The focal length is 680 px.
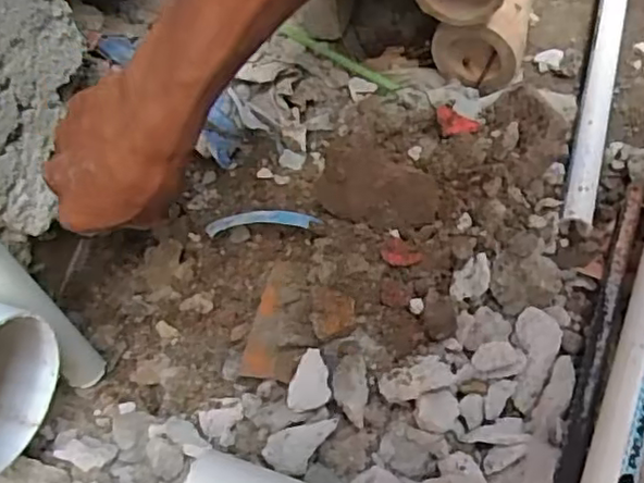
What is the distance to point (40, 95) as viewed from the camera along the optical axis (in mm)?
458

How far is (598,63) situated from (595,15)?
100mm

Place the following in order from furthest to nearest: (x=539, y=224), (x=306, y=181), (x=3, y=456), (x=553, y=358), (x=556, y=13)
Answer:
(x=556, y=13)
(x=306, y=181)
(x=539, y=224)
(x=553, y=358)
(x=3, y=456)

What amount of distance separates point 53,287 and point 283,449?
0.250 m

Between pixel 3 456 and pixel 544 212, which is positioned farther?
pixel 544 212

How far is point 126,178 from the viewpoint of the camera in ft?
1.214

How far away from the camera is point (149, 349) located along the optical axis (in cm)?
48.5

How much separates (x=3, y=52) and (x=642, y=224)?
438 millimetres

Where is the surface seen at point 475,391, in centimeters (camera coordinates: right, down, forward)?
(9.3, 9.1, 41.2)

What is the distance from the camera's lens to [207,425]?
1.389 ft

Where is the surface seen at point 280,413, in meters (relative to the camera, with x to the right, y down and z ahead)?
(-0.025, 0.101, 0.399)

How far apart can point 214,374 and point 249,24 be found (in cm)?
24.8

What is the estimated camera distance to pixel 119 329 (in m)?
0.509

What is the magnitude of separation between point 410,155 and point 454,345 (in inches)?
5.64

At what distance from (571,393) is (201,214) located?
307mm

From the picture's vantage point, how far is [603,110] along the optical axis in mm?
511

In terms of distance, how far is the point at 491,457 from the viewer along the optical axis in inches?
15.28

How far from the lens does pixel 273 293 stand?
488 millimetres

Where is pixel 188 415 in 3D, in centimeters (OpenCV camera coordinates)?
(-8.4, 10.9, 42.9)

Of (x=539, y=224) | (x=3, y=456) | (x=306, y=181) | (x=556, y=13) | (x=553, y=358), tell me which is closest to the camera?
(x=3, y=456)

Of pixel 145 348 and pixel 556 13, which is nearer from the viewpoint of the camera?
pixel 145 348

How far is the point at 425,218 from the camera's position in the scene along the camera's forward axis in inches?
18.75
